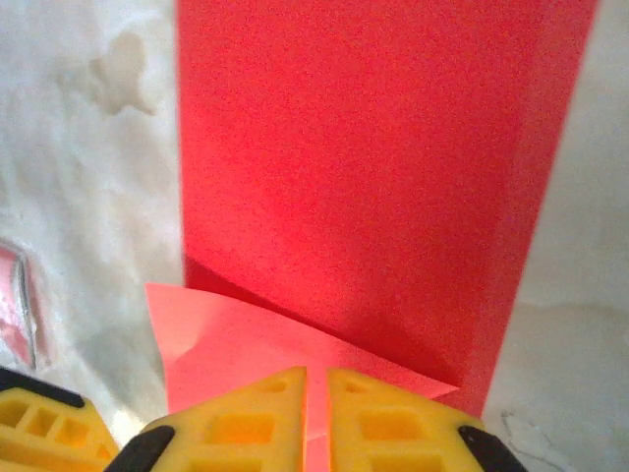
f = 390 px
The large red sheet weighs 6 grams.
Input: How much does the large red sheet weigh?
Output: The large red sheet weighs 6 grams.
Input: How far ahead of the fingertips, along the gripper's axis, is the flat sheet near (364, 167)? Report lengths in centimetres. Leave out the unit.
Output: 1.3
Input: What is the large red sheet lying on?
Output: It is lying on a pale, whitish surface with stains.
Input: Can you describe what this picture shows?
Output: A yellow gripper is held over red paper, with a lighter red piece near its jaws, on a pale stained surface.
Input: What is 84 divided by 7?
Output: 84 divided by 7 is 12.
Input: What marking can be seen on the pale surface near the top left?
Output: There is a brownish, irregular stain there.
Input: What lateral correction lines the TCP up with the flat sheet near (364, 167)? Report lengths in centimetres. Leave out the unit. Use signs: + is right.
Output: +1.0
